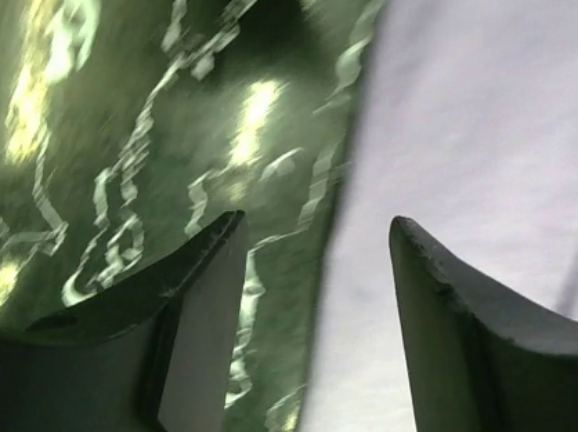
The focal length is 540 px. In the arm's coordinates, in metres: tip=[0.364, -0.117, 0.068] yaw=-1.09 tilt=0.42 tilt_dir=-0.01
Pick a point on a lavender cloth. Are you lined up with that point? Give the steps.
Lavender cloth: pixel (564, 119)
Going straight down, the gripper lands at: (285, 131)
Error right in the picture ≈ 0.119 m
Error up in the picture ≈ -0.003 m
Picture right, in the arm's axes = (cos(yaw), sin(yaw)) = (cos(-1.09), sin(-1.09)) = (0.462, -0.887)
Picture up, in the arm's axes = (-sin(yaw), cos(yaw)) = (0.887, 0.462)
Move = error right * picture right + error up * picture up = 0.119 * (0.462, -0.887) + (-0.003) * (0.887, 0.462) = (0.052, -0.107) m
New position = tip + move = (0.364, -0.117) + (0.052, -0.107) = (0.416, -0.224) m
Distance to move = sqrt(0.052^2 + (-0.107)^2) = 0.119 m
Lined up (within 0.02 m)? 0.119 >= 0.02, so no
